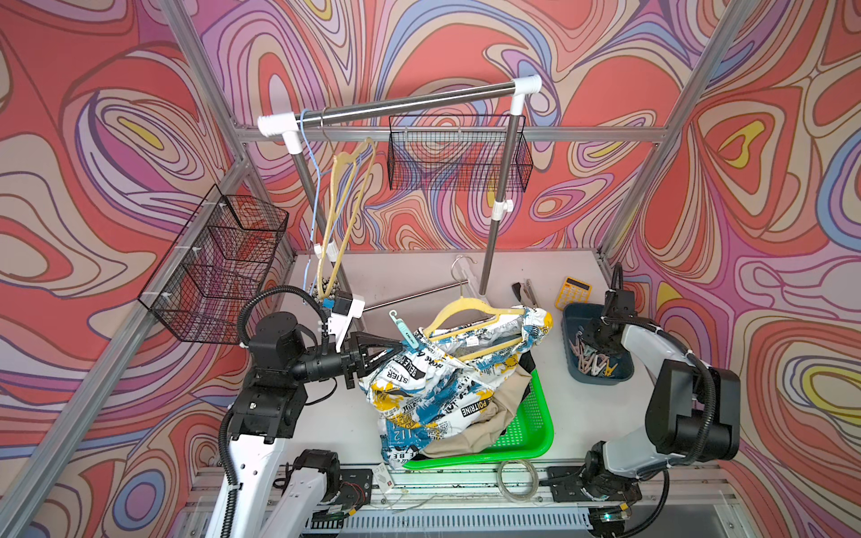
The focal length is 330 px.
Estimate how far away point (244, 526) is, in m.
0.394
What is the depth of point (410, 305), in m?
1.050
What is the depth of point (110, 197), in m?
0.570
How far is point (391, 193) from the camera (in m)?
1.091
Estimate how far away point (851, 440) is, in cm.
52.4
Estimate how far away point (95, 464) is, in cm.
53.9
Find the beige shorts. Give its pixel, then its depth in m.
(484, 431), 0.720 m
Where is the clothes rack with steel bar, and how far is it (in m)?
(291, 125), 0.487 m
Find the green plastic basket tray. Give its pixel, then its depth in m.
(528, 433), 0.820 m
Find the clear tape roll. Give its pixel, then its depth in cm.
(506, 494), 72.5 cm
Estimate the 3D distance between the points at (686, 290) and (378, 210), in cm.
93.5
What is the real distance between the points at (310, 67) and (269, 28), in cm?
10.3
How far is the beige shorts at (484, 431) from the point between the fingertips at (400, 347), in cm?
30.9
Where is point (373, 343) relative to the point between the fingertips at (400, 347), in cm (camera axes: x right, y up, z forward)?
-4.1, 1.3, -3.0
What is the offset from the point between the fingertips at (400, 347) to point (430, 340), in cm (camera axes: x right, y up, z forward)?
5.3, 0.8, 2.2
